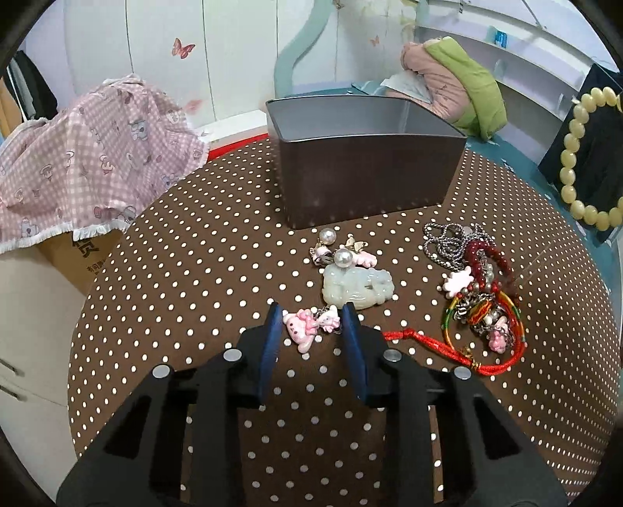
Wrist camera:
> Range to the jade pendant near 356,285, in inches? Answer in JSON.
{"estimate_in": 5.2}
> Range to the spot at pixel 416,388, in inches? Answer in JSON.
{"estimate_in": 2.3}
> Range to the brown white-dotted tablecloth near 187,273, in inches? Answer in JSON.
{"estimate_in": 5.8}
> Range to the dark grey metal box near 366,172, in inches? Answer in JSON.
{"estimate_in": 5.7}
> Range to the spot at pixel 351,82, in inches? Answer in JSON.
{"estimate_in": 52.6}
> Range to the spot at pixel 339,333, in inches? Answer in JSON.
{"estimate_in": 4.8}
